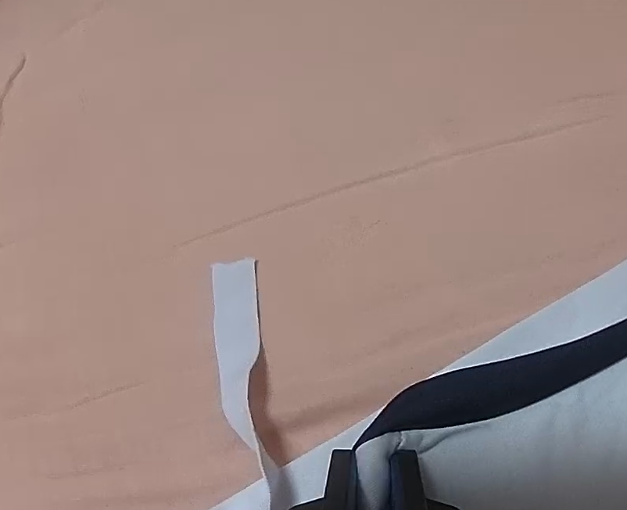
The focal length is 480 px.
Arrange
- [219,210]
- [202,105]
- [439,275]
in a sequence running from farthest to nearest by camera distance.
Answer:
[202,105], [219,210], [439,275]

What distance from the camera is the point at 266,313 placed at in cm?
16.6

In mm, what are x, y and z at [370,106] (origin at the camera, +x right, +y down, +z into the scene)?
(25, -70, 219)

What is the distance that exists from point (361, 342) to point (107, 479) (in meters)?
0.101

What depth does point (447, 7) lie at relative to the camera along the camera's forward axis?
0.881 feet

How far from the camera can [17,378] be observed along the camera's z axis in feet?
0.583

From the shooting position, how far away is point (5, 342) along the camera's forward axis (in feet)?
0.626

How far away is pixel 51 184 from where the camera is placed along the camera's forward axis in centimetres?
24.8

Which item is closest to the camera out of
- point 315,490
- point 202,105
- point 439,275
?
point 315,490

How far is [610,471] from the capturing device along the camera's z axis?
0.328 feet

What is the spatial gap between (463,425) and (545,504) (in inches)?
1.22

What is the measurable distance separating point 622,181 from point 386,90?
0.116 m

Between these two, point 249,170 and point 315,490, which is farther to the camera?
point 249,170

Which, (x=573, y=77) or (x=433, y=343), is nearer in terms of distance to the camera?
(x=433, y=343)

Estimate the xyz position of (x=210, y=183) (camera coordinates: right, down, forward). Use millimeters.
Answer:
(-46, -33, 211)

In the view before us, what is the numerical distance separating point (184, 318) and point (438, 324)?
0.091m

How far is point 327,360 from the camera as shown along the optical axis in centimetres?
15.1

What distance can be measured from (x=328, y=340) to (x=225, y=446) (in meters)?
0.048

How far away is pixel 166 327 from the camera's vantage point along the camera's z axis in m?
0.172

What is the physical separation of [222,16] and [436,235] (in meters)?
0.249

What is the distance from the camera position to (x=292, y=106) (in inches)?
9.09

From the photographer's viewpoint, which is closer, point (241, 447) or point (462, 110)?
point (241, 447)

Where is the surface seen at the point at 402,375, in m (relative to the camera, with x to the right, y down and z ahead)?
(0.027, 0.036, 0.142)
